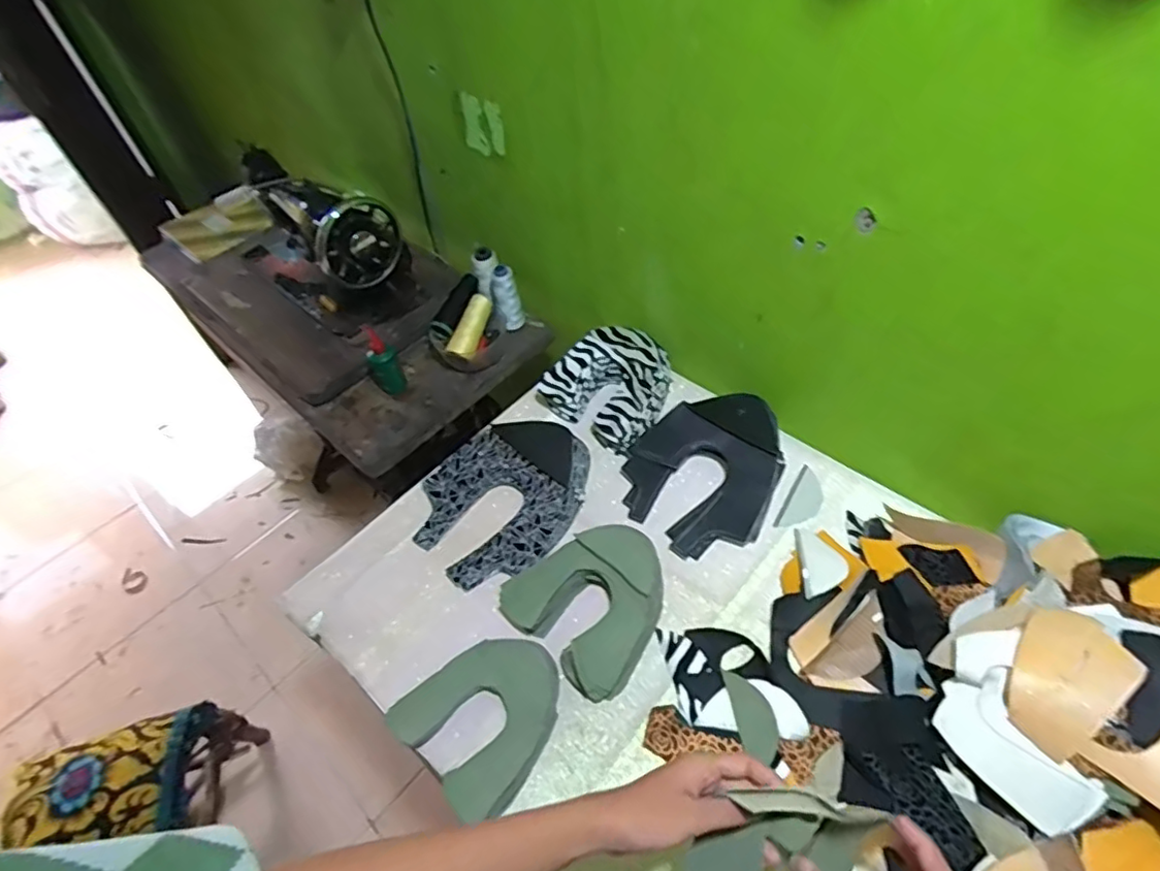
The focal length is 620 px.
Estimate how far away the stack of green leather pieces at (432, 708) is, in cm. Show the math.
Opposite edges: (410, 746), (543, 646)
Real size ≈ 17.7 cm
Apparent size = √((543 − 410)² + (746 − 646)²) = 166 px
Depth = focal length × real size ÷ apparent size = 620 × 17.7 ÷ 166 = 66.1 cm
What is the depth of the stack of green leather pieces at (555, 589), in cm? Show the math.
Opposite edges: (509, 578), (620, 690)
Real size ≈ 18.3 cm
Apparent size = √((620 − 509)² + (690 − 578)²) = 158 px
Depth = focal length × real size ÷ apparent size = 620 × 18.3 ÷ 158 = 71.8 cm
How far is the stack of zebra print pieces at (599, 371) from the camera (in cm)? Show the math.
Opposite edges: (646, 332), (564, 421)
Real size ≈ 17.6 cm
Apparent size = √((646 − 564)² + (421 − 332)²) = 121 px
Depth = focal length × real size ÷ apparent size = 620 × 17.6 ÷ 121 = 90.2 cm
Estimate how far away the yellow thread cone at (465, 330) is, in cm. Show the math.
Opposite edges: (487, 297), (457, 357)
Real size ≈ 10.8 cm
Apparent size = √((487 − 457)² + (357 − 297)²) = 67 px
Depth = focal length × real size ÷ apparent size = 620 × 10.8 ÷ 67 = 99.9 cm
